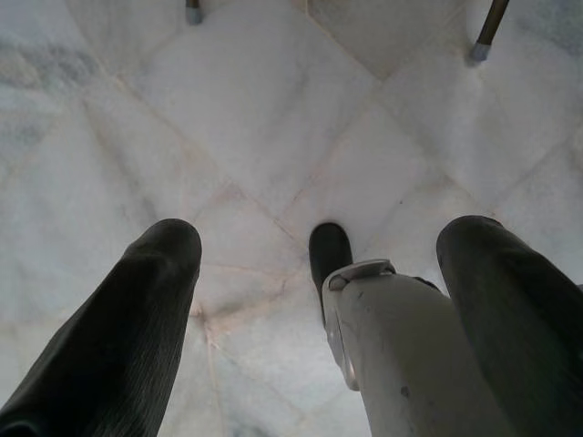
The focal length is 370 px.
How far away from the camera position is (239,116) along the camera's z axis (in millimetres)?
596

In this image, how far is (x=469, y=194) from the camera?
1.936 feet

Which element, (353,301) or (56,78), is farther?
(56,78)

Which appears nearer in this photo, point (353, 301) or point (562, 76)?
point (353, 301)

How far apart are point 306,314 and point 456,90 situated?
429mm

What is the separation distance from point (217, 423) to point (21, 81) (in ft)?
2.17

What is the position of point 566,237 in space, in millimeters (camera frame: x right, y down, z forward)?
(432, 32, 588)

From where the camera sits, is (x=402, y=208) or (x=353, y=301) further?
(x=402, y=208)

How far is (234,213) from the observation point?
606mm

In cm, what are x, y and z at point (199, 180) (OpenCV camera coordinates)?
(-15.6, -6.0, 60.6)

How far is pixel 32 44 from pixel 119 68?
15.1 cm

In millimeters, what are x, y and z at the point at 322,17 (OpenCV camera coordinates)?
(44, -313, 579)

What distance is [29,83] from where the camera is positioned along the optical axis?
610mm

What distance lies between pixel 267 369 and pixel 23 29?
68.7 cm

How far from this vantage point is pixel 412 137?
58.7 centimetres

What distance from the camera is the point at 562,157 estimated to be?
580 millimetres

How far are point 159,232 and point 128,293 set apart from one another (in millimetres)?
24

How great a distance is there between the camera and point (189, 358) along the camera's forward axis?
62.4 cm

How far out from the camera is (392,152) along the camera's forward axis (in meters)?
0.59

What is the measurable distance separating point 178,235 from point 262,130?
52.4 cm

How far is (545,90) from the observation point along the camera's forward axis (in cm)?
57.5
